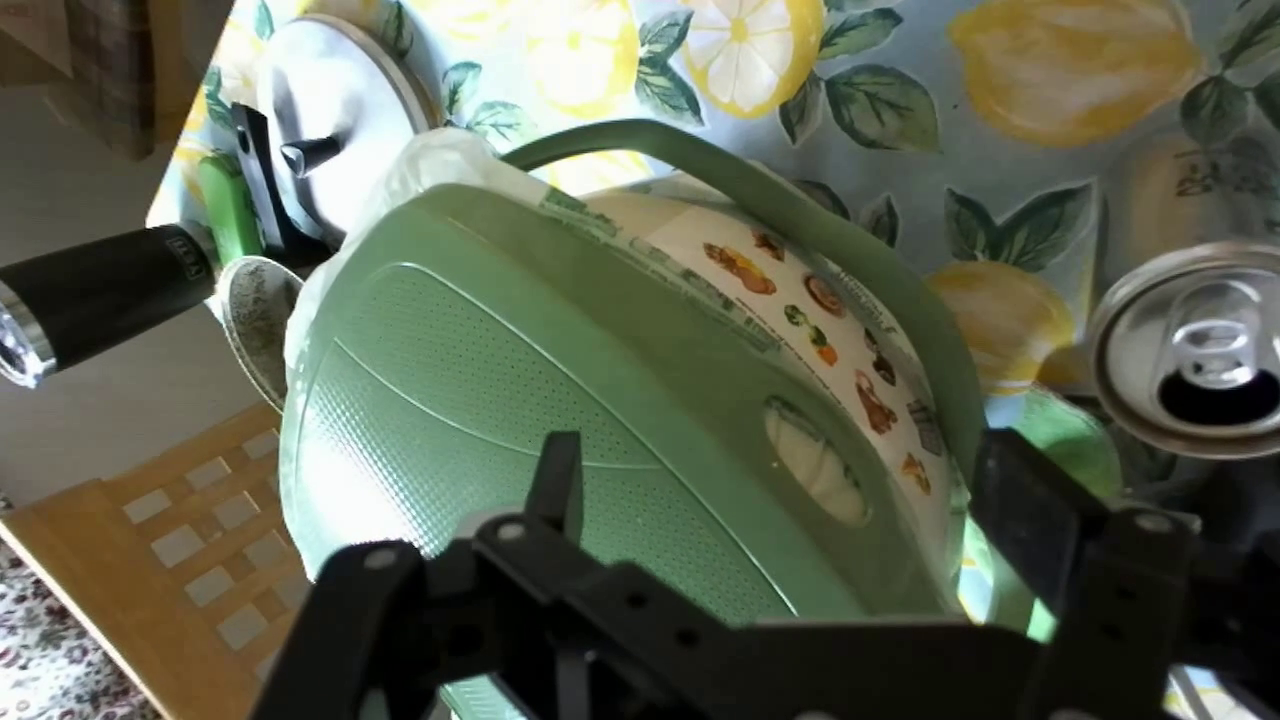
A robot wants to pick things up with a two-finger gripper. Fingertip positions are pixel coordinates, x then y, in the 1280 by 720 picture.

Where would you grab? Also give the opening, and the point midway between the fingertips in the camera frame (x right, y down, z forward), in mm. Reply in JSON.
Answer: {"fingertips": [[318, 107], [326, 192]], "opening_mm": 59, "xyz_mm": [-219, -146, 501]}

